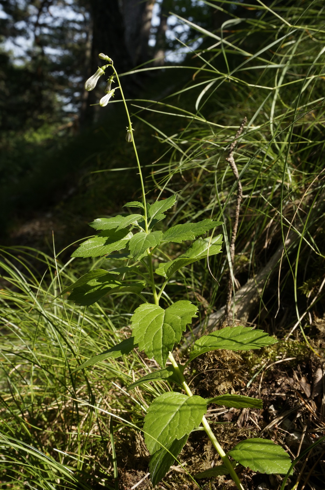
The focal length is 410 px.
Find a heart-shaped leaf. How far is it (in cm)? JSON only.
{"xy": [160, 328], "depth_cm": 30.5}
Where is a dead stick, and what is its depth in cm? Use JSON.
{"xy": [236, 217], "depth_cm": 42.5}
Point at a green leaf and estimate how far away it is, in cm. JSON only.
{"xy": [231, 340], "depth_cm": 33.5}
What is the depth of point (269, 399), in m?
0.41
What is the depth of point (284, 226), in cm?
52.6
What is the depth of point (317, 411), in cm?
37.8
